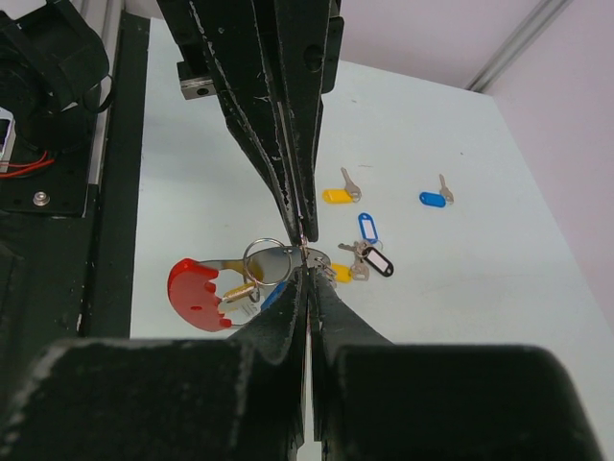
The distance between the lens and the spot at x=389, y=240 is 51 centimeters.
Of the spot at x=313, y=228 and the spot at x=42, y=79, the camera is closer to the spot at x=313, y=228.
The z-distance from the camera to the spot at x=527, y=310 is 54 centimeters.
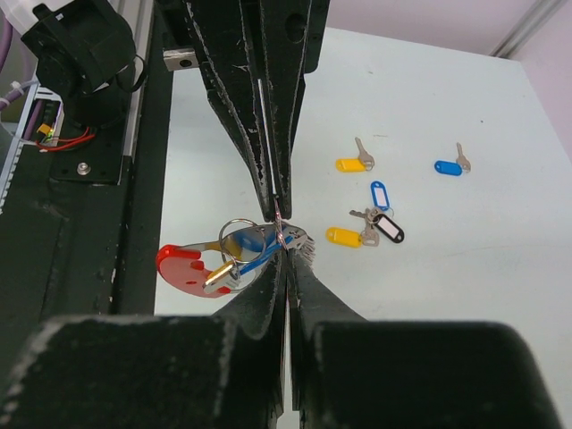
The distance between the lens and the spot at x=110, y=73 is 35 centimeters.
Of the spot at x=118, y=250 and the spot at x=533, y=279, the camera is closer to the spot at x=118, y=250.
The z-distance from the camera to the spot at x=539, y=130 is 64 centimeters.
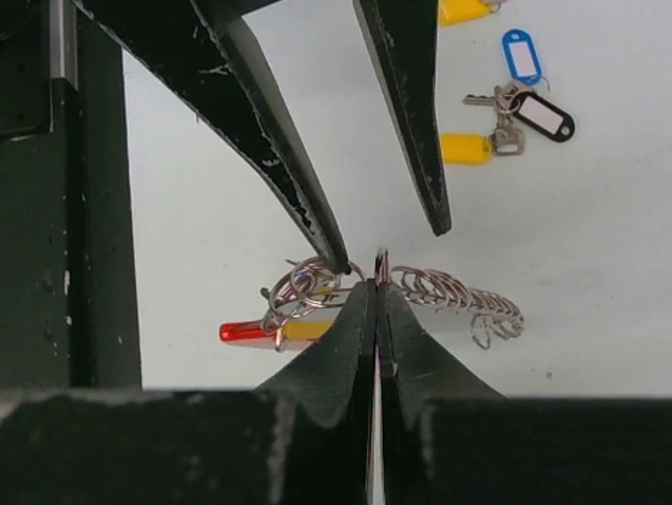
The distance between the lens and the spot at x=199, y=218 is 38 centimeters.
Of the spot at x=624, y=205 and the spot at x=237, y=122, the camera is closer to the spot at x=237, y=122.
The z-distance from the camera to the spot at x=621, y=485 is 3 centimeters.
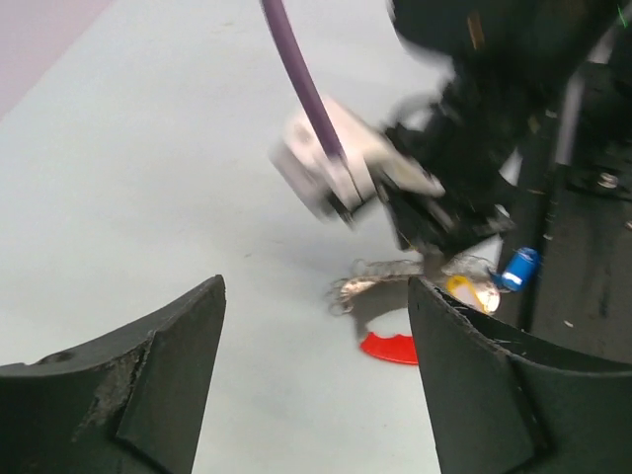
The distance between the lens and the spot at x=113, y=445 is 7 centimeters.
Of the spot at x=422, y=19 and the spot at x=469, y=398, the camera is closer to the spot at x=469, y=398.
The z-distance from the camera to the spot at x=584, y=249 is 39 centimeters.
